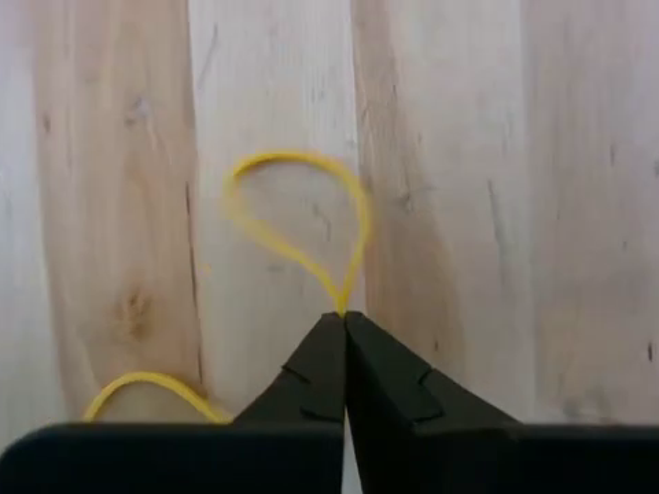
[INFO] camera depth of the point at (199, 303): 11.8 cm
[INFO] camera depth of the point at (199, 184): 11.7 cm
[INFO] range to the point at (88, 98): 11.4 cm
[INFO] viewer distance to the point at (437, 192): 12.2 cm
